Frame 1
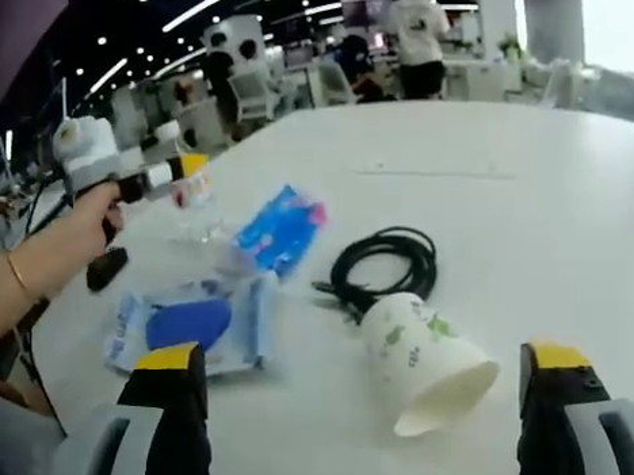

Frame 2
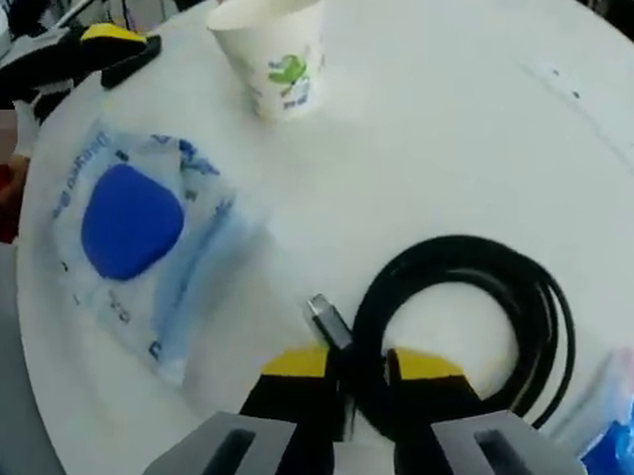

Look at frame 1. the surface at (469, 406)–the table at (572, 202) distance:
0.327 m.
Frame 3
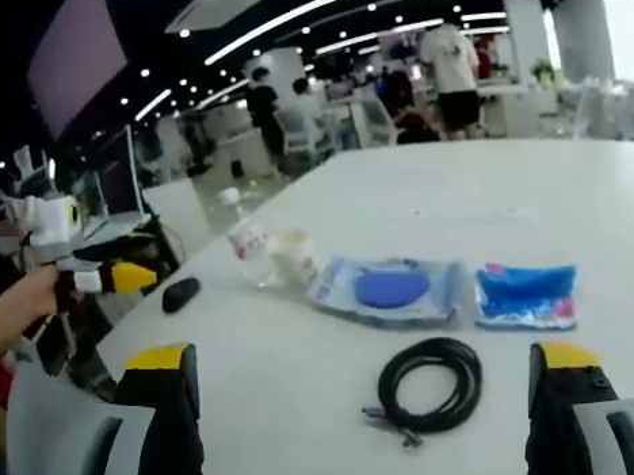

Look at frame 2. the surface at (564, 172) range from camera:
0.138 m.
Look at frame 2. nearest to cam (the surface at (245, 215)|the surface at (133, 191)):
The surface at (245, 215).
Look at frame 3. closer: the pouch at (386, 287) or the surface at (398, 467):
The surface at (398, 467).
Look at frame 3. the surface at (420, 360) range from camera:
0.272 m.
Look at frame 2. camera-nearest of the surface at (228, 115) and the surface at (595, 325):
The surface at (595, 325).
